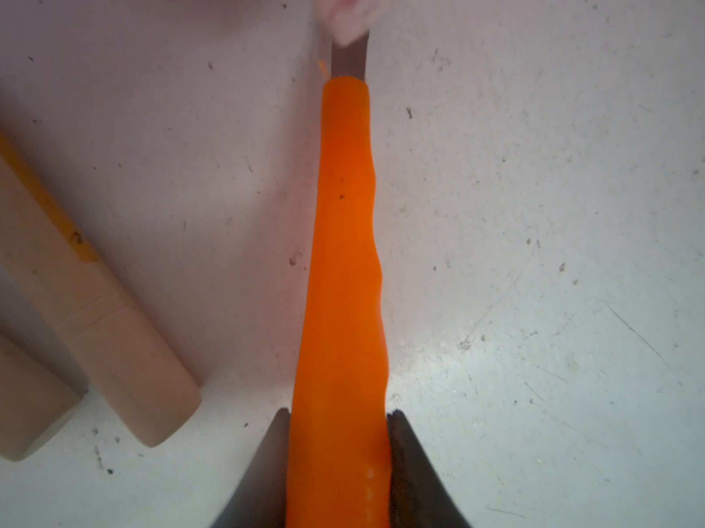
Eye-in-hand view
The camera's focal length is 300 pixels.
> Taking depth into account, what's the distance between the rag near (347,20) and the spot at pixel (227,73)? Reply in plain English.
Around 5.0 cm, point to point.
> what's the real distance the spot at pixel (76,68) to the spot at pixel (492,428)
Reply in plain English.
Around 22.0 cm.
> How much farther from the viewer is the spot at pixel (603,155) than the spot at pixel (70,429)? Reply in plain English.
2.1 cm behind.
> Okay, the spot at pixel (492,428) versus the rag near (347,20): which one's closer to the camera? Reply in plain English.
The rag near (347,20) is closer.
